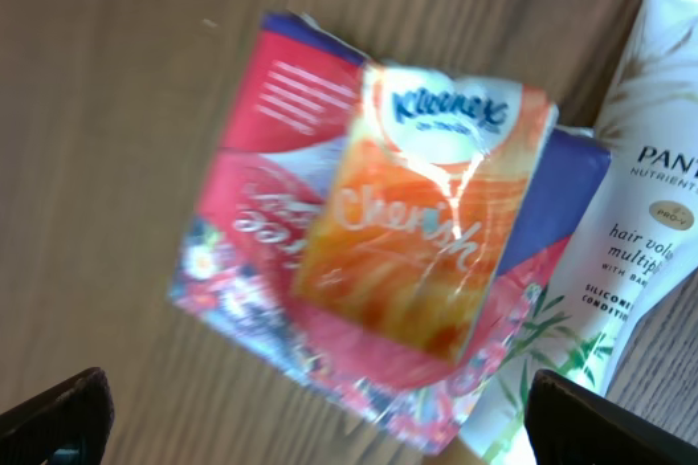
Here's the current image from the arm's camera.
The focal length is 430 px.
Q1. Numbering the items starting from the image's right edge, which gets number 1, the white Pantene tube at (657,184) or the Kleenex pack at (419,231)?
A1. the white Pantene tube

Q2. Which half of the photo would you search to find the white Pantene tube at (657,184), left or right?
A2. right

